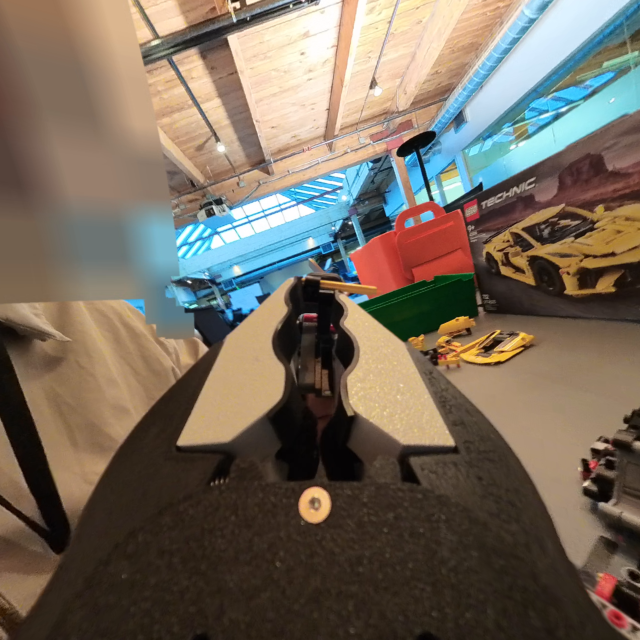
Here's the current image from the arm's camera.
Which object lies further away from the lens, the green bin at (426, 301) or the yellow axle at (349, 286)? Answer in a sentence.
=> Ranking the green bin at (426, 301) and the yellow axle at (349, 286) by depth, the farther comes out as the green bin.
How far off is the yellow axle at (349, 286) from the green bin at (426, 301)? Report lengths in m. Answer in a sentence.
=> Measured in 3D, the distance from the green bin at (426, 301) to the yellow axle at (349, 286) is 0.527 m.
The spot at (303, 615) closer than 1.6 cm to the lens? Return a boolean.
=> False
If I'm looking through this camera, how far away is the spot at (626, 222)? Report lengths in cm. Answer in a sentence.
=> The distance from the camera to the spot at (626, 222) is 34.9 cm.
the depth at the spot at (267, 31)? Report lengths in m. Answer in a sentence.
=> The spot at (267, 31) has a depth from the camera of 2.700 m.
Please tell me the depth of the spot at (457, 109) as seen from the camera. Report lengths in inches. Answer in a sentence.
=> The spot at (457, 109) appears at a camera distance of 157.4 in.
